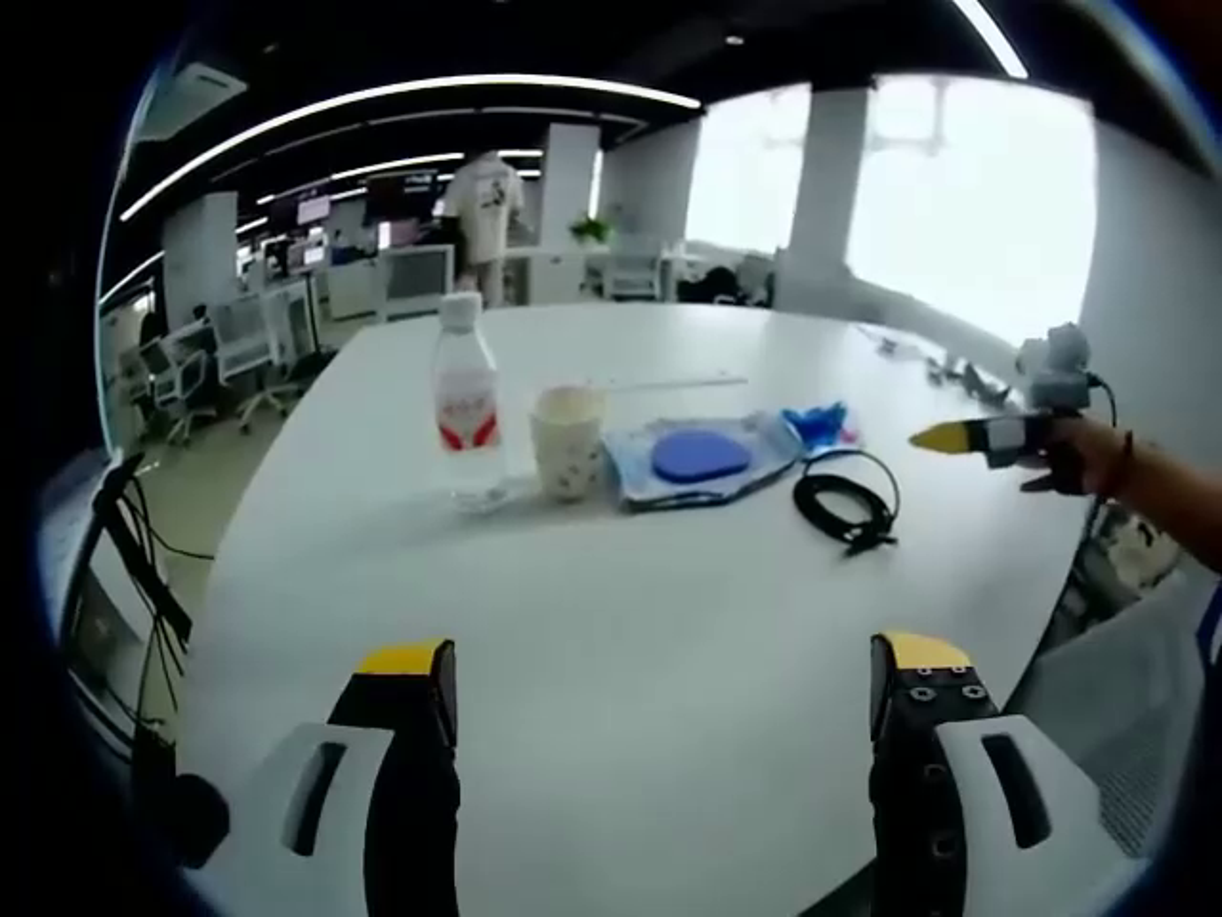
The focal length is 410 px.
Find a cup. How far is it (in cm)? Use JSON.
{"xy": [579, 447], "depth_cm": 32.0}
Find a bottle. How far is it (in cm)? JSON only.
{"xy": [464, 367], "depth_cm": 25.8}
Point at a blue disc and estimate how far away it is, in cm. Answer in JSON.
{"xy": [690, 457], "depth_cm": 40.8}
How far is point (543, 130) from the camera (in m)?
3.923
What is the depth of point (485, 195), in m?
1.907
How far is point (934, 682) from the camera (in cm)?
7.3
